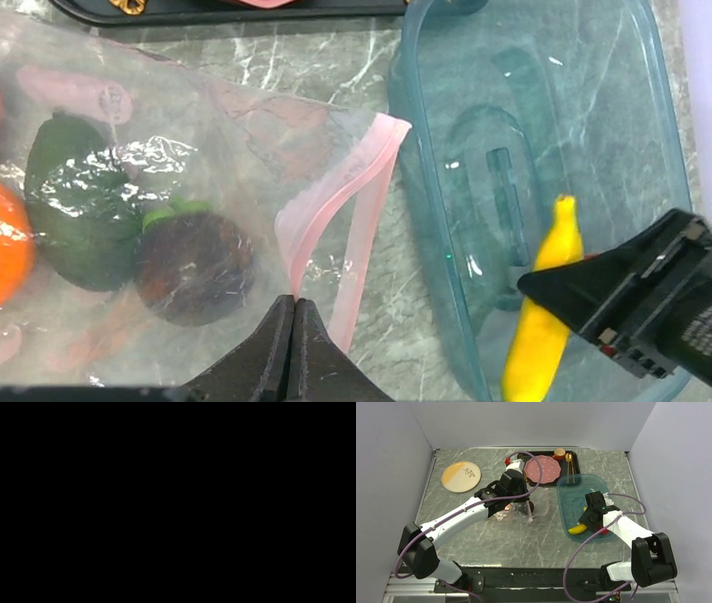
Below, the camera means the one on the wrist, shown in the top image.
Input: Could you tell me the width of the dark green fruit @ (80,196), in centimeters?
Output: I'd estimate 6.0 centimeters.
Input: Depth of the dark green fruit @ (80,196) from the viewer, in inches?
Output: Approximately 10.9 inches.
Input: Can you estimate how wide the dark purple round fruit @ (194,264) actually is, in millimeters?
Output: Probably around 76 millimeters.
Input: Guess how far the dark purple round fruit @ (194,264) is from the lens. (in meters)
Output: Looks like 0.307 meters.
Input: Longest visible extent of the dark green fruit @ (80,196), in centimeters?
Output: close to 9.7 centimeters
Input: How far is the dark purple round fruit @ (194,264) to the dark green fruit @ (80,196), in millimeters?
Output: About 78 millimeters apart.
